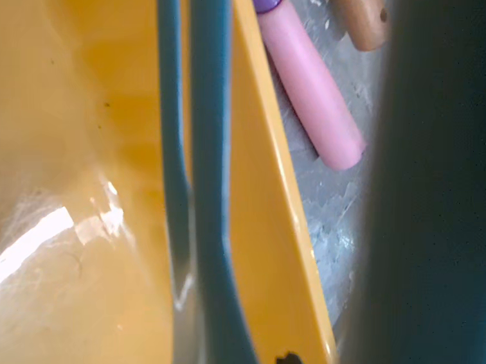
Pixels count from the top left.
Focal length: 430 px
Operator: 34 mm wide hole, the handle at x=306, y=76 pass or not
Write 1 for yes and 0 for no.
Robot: 1
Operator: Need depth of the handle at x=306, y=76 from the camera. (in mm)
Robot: Approximately 199 mm
